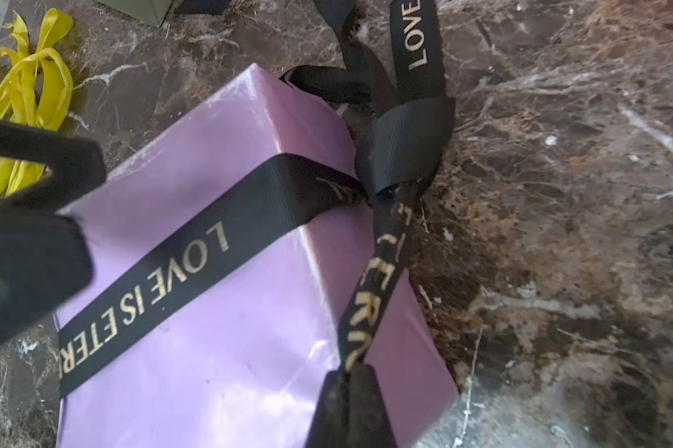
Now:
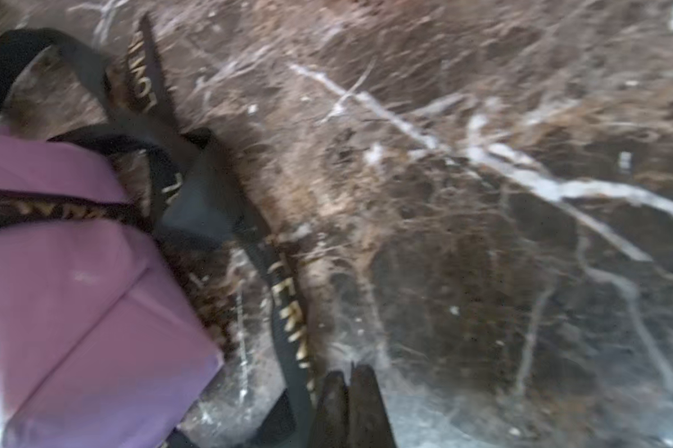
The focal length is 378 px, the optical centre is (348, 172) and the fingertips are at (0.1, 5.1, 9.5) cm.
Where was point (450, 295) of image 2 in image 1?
out of view
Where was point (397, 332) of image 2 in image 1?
out of view
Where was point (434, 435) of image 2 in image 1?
out of view
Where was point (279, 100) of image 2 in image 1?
[594, 146]
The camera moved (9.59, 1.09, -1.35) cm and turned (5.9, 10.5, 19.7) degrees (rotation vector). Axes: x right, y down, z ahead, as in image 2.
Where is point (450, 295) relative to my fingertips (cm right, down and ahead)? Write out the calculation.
In image 1: out of view, so can't triangulate
Estimated depth ≈ 13.7 cm
Right of the camera ≈ 3.7 cm
Down from the camera ≈ 4.2 cm
From the fingertips = (right, down, depth) − fingertips = (3.7, 4.2, 13.7) − (0.1, 5.1, 9.5) = (3.6, -0.9, 4.2) cm
If I closed now, would that point be between the fingertips? no
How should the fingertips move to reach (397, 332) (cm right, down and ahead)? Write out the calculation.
In image 1: out of view, so can't triangulate
Estimated depth ≈ 14.2 cm
Right of the camera ≈ 1.8 cm
Down from the camera ≈ 5.6 cm
From the fingertips = (right, down, depth) − fingertips = (1.8, 5.6, 14.2) − (0.1, 5.1, 9.5) = (1.7, 0.5, 4.7) cm
If I closed now, would that point be between the fingertips? no
